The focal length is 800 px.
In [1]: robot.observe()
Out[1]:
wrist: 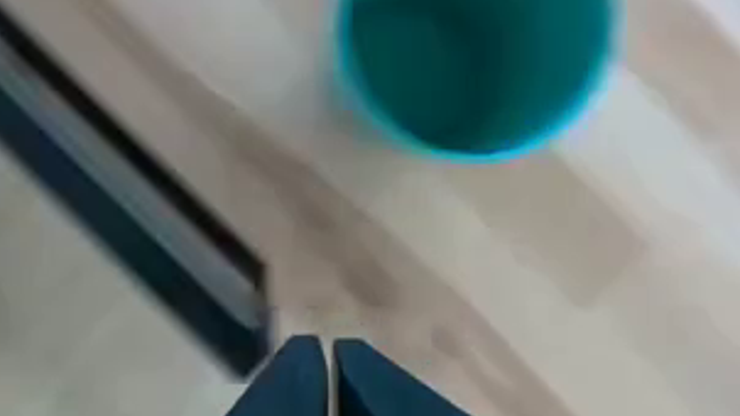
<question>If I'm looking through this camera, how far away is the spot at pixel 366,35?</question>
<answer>About 340 mm.</answer>
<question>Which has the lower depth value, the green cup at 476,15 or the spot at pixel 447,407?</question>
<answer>The spot at pixel 447,407.</answer>
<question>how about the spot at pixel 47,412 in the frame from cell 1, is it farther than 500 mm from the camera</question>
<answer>No.</answer>
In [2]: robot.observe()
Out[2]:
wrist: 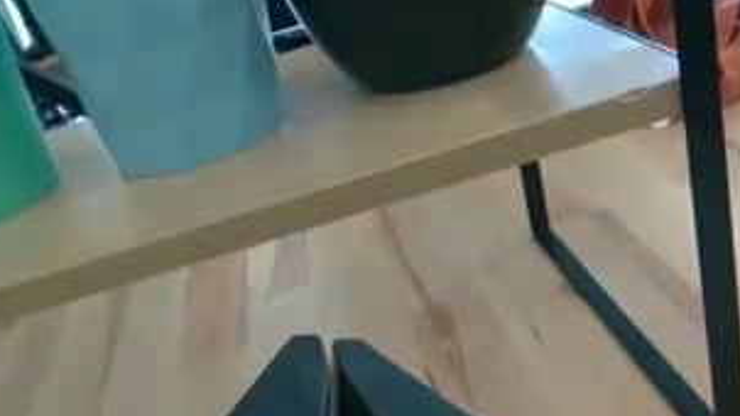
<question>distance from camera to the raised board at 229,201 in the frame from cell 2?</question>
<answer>About 252 mm.</answer>
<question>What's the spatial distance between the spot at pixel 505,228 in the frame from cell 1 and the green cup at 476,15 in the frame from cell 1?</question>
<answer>About 94 mm.</answer>
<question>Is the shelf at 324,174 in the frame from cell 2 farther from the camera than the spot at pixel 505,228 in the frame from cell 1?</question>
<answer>No.</answer>
